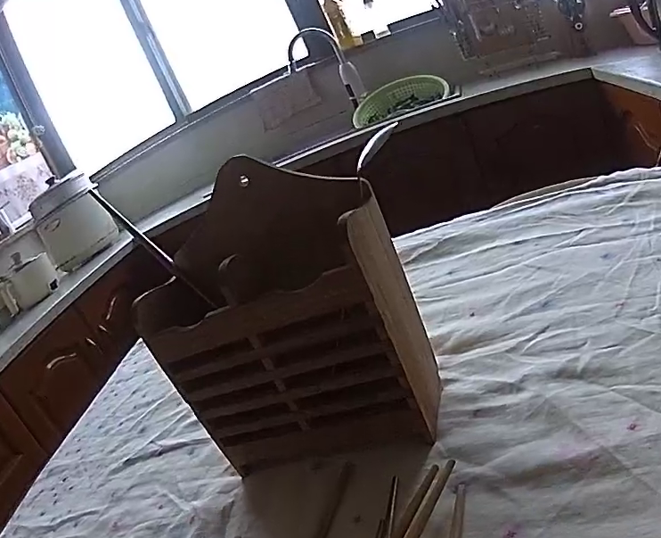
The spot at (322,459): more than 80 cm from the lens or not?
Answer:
nope
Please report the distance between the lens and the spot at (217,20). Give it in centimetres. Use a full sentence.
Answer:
The distance between the lens and the spot at (217,20) is 212.9 cm.
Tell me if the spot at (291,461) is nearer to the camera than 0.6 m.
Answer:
yep
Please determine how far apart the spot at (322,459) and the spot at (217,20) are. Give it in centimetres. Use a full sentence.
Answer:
The actual distance between the spot at (322,459) and the spot at (217,20) is close to 221.1 cm.
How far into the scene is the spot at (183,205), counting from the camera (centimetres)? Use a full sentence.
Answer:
In camera coordinates, the spot at (183,205) has a depth of 182.9 cm.
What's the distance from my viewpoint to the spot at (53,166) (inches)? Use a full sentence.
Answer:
The spot at (53,166) is at a depth of 95.2 in.
